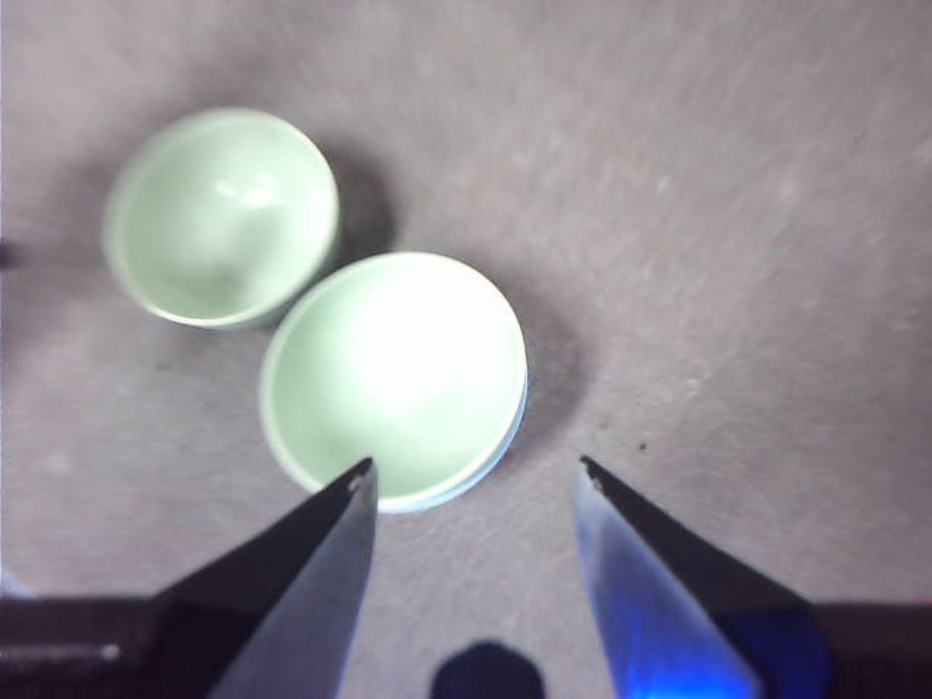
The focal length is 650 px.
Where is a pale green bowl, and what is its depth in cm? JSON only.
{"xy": [222, 217], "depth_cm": 43.9}
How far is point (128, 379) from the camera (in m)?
0.42
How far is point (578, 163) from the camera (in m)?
0.43
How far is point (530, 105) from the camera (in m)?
0.45
